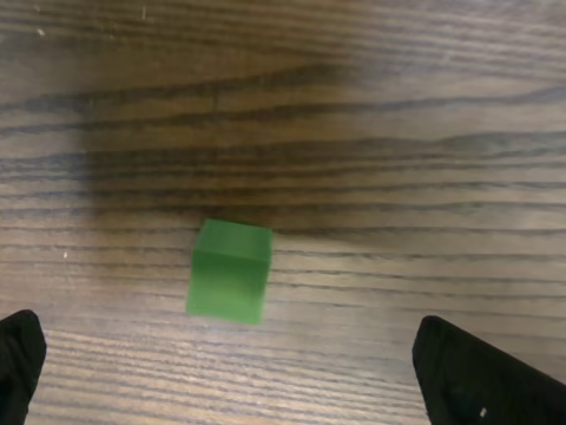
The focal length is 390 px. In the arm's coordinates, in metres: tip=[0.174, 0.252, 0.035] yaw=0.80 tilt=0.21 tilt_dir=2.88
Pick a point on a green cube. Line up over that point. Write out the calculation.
Green cube: pixel (229, 270)
Going straight down, the gripper lands at: (236, 290)
Error right in the picture ≈ -0.002 m
Error up in the picture ≈ 0.006 m
Picture right, in the arm's axes = (cos(yaw), sin(yaw)) = (cos(0.80), sin(0.80)) = (0.697, 0.717)
Picture up, in the arm's axes = (-sin(yaw), cos(yaw)) = (-0.717, 0.697)
Move = error right * picture right + error up * picture up = -0.002 * (0.697, 0.717) + 0.006 * (-0.717, 0.697) = (-0.006, 0.003) m
Goal = tip + move = (0.174, 0.252) + (-0.006, 0.003) = (0.168, 0.255) m
Length of the move = sqrt((-0.006)^2 + 0.003^2) = 0.007 m
Lined up to begin with (within 0.02 m)? 0.007 < 0.02, so yes
